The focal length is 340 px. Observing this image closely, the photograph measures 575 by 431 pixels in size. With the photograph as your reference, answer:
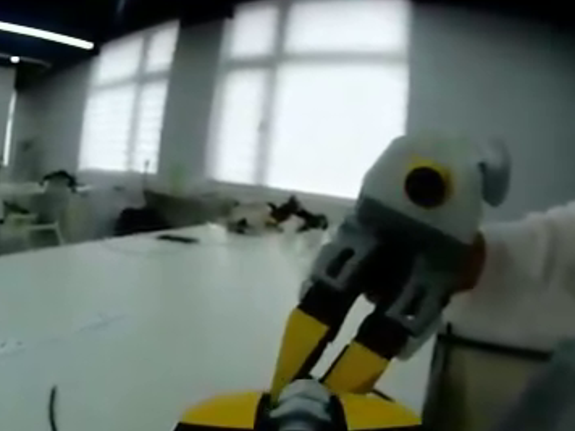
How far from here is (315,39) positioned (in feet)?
8.129

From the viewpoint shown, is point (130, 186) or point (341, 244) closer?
point (341, 244)

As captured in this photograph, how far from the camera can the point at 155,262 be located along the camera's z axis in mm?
1011

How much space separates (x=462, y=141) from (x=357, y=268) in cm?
10.1

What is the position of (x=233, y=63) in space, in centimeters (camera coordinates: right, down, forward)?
(-48.0, -134.7, 279.2)

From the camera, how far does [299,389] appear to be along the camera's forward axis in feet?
0.343

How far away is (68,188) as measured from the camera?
2647mm

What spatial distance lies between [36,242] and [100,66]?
2609 mm

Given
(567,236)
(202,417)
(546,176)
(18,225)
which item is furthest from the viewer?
(18,225)

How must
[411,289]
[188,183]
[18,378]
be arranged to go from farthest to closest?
1. [188,183]
2. [18,378]
3. [411,289]

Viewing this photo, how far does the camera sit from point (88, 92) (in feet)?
11.975

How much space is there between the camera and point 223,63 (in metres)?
2.834

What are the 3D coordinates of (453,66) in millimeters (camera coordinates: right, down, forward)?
(1152, -1071, 2051)

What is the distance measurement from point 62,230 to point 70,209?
0.855 feet

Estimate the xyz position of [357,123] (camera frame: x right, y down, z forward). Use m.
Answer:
(0.508, -0.678, 2.404)

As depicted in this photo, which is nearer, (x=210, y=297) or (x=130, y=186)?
(x=210, y=297)

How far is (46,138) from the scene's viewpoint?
4.121 meters

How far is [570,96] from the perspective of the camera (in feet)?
5.458

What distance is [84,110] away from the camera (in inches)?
144.92

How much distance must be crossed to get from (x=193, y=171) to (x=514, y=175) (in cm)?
263.1

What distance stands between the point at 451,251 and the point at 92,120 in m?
4.411

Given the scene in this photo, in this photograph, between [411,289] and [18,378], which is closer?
[411,289]

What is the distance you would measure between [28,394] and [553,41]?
10.006 ft
